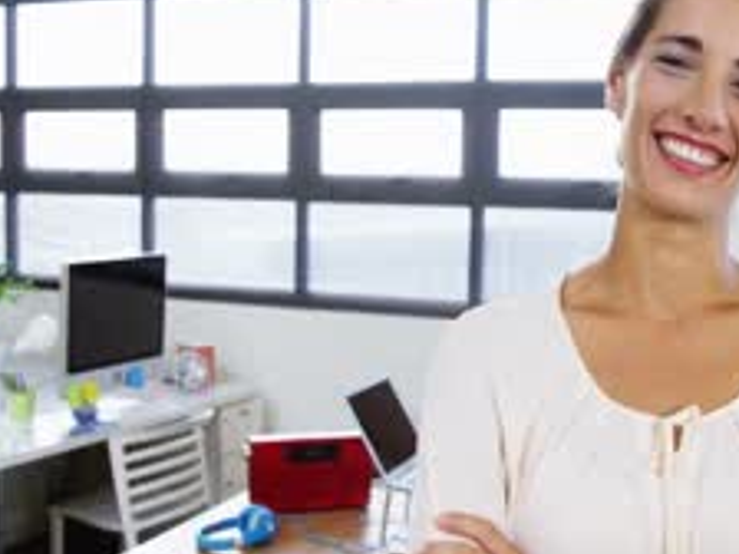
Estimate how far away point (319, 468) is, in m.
2.795
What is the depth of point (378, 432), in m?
2.725
